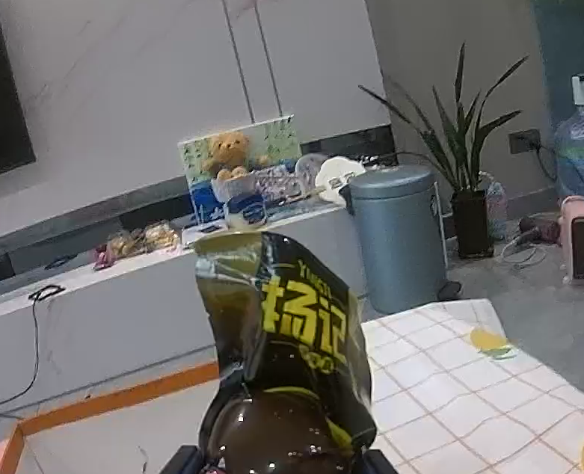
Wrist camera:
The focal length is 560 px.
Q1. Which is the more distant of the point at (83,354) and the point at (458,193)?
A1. point at (458,193)

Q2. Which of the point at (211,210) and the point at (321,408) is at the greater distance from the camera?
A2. point at (211,210)

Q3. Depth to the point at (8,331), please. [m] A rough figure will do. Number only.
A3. 1.4

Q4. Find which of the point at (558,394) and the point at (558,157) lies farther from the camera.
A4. point at (558,157)

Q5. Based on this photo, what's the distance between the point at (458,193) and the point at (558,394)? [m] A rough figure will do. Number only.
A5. 1.5

